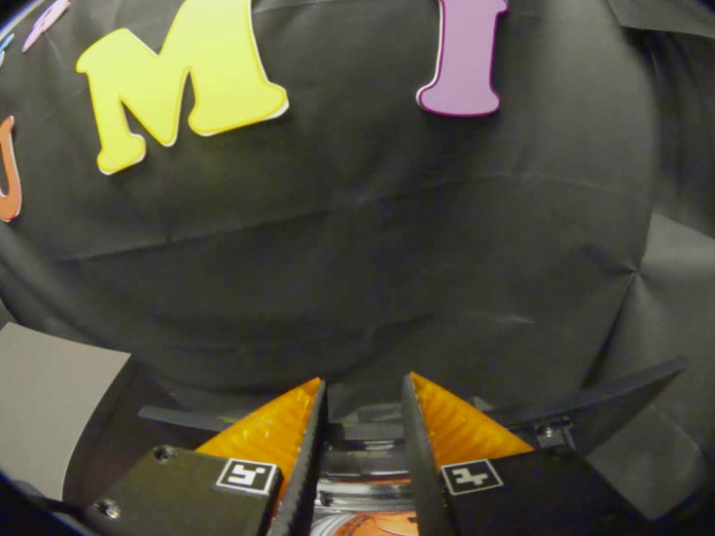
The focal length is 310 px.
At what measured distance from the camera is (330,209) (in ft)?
1.592

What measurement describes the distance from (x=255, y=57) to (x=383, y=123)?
0.703 ft

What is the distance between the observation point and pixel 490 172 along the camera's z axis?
46.6 centimetres

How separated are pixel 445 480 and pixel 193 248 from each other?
0.561 meters

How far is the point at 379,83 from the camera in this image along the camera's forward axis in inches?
14.19

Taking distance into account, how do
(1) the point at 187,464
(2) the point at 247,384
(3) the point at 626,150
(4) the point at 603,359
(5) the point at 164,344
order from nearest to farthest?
1. (1) the point at 187,464
2. (3) the point at 626,150
3. (4) the point at 603,359
4. (5) the point at 164,344
5. (2) the point at 247,384

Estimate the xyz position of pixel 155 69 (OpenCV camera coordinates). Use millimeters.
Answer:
(-301, -325, 283)

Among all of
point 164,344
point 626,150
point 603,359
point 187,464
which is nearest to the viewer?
point 187,464

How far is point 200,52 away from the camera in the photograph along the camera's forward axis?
0.279m

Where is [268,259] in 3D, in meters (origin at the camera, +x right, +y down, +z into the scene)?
(-0.158, -0.017, 0.539)

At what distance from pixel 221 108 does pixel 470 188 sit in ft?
1.350

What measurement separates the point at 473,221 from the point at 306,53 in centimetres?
41.3

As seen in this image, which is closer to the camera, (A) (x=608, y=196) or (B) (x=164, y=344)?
(A) (x=608, y=196)

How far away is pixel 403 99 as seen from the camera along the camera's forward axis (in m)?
0.381

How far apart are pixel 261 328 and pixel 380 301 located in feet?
0.881

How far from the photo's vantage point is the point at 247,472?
0.065 meters

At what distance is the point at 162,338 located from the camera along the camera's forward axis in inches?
26.36

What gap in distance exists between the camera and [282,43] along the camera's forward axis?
11.83 inches

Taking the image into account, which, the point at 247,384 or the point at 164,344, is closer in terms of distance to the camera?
the point at 164,344

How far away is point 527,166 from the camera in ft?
1.475

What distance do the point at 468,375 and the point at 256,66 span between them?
34.61 inches

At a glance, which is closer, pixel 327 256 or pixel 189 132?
pixel 189 132

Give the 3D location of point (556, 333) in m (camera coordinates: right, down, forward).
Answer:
(0.424, 0.164, 0.560)
